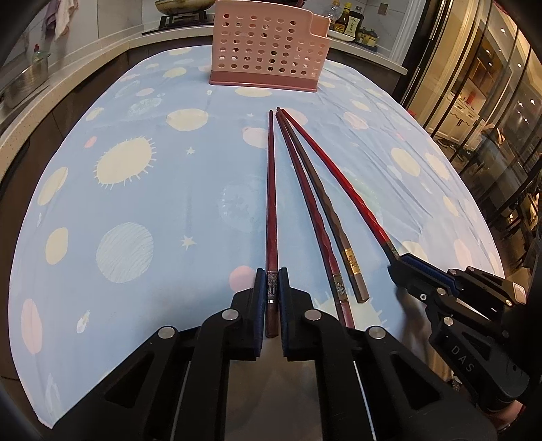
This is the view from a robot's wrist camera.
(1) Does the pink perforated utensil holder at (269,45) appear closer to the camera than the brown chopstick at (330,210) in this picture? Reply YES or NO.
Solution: NO
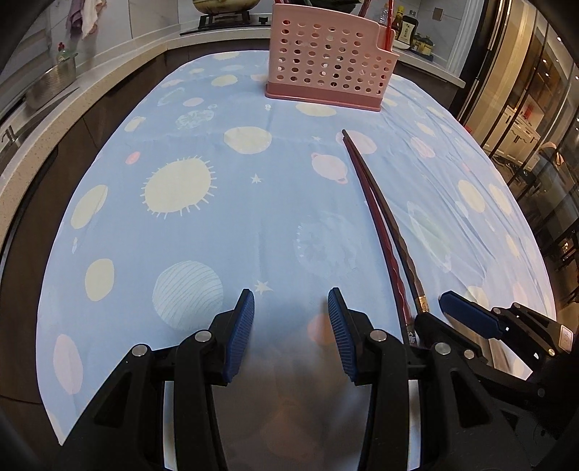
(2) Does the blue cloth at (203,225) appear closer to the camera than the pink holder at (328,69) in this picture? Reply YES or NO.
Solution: YES
